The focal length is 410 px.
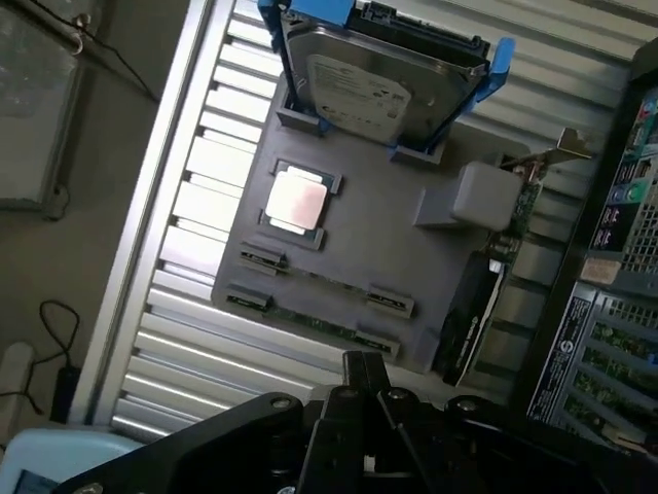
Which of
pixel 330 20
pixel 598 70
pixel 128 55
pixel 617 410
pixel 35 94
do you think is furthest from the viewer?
pixel 128 55

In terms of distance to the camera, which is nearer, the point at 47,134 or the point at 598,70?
the point at 598,70

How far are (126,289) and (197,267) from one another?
0.227 ft

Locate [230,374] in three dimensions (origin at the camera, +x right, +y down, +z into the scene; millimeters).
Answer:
(-85, 106, 352)

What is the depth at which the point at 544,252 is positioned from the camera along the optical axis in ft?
1.118

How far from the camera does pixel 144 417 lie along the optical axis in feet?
1.162

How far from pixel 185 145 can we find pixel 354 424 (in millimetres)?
310

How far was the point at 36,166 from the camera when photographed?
1.055 meters

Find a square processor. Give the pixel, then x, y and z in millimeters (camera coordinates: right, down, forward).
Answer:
(299,199), at (-23, -42, 321)

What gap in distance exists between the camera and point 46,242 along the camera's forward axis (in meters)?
1.199

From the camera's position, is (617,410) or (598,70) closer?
(617,410)

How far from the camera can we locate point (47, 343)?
3.990 ft

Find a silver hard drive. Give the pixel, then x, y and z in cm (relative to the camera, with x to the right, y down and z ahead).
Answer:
(360,86), at (1.9, -9.5, 23.2)

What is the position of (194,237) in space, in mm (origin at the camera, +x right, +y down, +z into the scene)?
(-114, -13, 347)

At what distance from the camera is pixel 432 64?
18.6 cm

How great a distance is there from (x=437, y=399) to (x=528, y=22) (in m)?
0.326

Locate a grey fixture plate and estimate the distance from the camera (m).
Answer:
[360,232], 0.336 m

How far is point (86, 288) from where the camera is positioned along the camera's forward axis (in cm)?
120.4

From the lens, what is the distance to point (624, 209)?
29.4cm

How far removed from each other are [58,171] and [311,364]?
110.7cm
